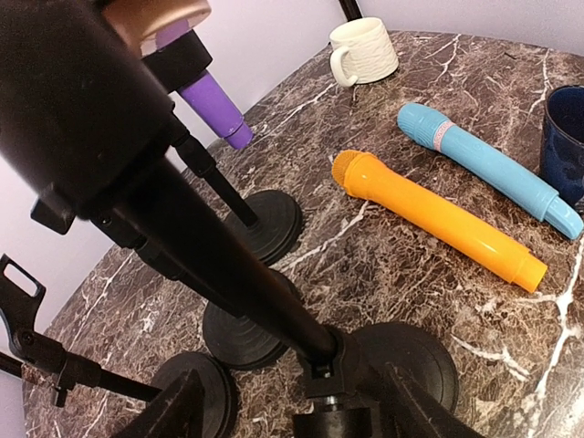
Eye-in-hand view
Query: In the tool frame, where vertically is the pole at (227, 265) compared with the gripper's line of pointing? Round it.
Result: From the hand camera's perspective, the pole at (227, 265) is offset from the gripper centerline by 6 centimeters up.
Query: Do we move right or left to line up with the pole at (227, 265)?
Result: The side of the gripper that the pole at (227, 265) is on is the left.
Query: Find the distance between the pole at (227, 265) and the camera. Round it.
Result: The distance between the lens and the pole at (227, 265) is 6 centimeters.
